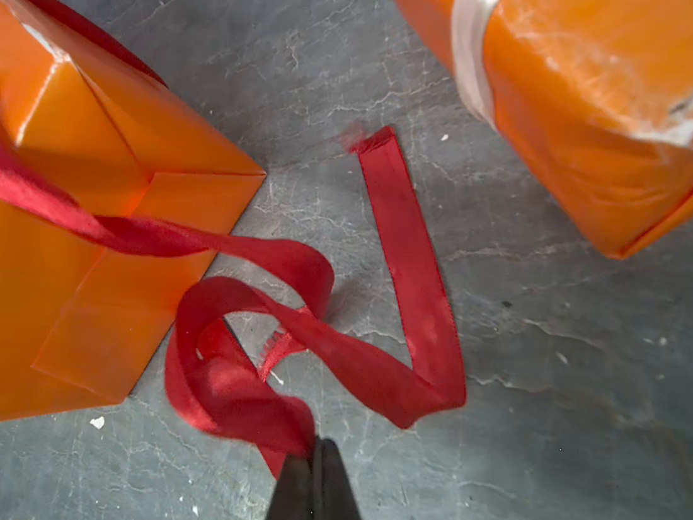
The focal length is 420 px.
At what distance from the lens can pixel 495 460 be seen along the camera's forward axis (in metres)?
0.155

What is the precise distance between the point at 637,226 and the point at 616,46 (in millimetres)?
55

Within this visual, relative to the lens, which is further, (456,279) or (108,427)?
(108,427)

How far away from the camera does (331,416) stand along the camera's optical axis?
0.592 ft

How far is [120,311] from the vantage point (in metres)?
0.182

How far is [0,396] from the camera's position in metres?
0.158

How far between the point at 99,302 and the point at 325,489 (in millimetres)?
135

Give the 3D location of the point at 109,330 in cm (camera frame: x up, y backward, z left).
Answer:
(-2.9, -18.4, 10.6)

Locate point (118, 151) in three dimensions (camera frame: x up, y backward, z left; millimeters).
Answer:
(35, -139, 80)

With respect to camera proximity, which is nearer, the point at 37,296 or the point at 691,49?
the point at 691,49

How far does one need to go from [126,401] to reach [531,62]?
0.236 m

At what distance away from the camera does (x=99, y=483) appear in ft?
0.735

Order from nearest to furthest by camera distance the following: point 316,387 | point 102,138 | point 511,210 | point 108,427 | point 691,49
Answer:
point 691,49
point 102,138
point 511,210
point 316,387
point 108,427

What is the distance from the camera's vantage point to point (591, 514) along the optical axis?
14.3 cm

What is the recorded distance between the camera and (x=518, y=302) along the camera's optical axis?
0.159m

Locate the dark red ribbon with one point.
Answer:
(227, 394)

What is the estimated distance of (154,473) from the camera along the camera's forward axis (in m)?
0.211

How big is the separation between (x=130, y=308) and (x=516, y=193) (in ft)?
0.556
